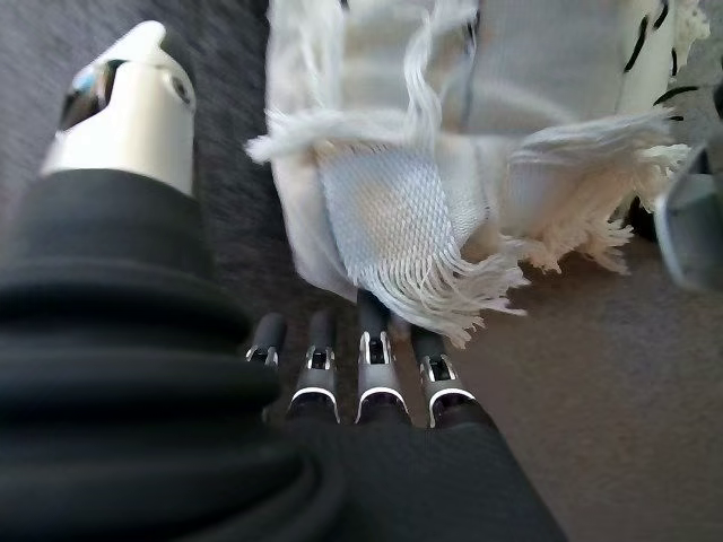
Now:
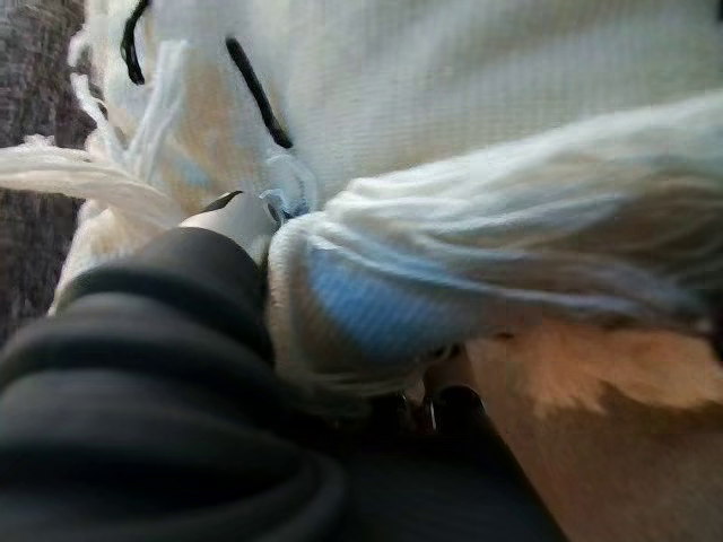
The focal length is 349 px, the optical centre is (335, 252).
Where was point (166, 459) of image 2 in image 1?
on the gripper
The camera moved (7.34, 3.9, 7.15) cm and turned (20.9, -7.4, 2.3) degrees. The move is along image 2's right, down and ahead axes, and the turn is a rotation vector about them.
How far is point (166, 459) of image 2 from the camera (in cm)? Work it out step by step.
Same point in image 1: it moves with the camera, so can't triangulate
Depth by eye ≈ 4.3 cm
